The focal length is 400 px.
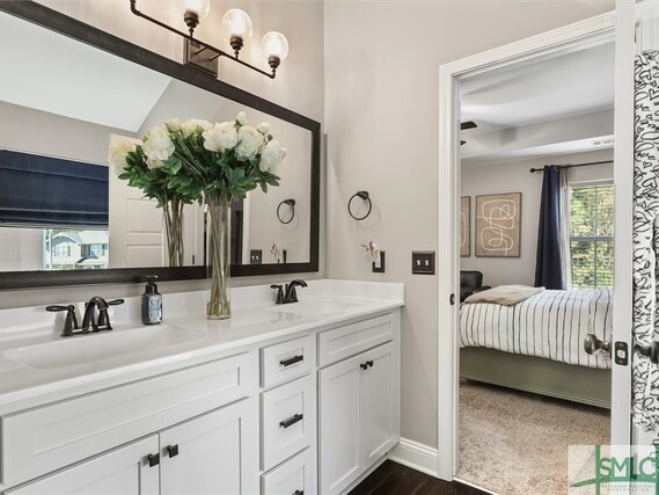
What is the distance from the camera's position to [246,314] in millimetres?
1757

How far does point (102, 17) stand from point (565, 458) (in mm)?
3089

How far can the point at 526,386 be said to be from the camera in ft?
10.4

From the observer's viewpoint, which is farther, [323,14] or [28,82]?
[323,14]

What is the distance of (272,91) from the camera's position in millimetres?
2197

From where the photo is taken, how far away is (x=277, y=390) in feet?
4.69

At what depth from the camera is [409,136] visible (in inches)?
85.2

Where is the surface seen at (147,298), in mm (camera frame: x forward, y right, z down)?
(1497, -698, 195)

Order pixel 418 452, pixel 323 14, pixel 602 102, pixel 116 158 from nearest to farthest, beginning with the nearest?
pixel 116 158 < pixel 418 452 < pixel 323 14 < pixel 602 102

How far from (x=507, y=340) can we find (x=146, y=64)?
3064 millimetres

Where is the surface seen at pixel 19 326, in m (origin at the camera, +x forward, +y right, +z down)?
(1.23, -0.99, 0.25)

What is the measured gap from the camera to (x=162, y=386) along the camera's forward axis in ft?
3.50

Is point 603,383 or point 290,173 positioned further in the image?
point 603,383

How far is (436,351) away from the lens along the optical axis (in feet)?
6.85

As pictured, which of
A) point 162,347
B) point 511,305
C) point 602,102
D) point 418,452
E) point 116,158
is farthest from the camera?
point 602,102

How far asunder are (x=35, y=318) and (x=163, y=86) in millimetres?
1029

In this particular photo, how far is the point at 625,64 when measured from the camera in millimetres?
1090

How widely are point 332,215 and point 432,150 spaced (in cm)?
72

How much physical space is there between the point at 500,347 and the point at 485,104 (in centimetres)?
241

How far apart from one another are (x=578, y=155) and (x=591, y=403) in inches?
148

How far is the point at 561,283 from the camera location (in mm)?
5478

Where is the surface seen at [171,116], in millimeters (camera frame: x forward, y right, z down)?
(1669, -673, -559)

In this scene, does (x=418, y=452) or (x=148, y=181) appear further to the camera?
(x=418, y=452)
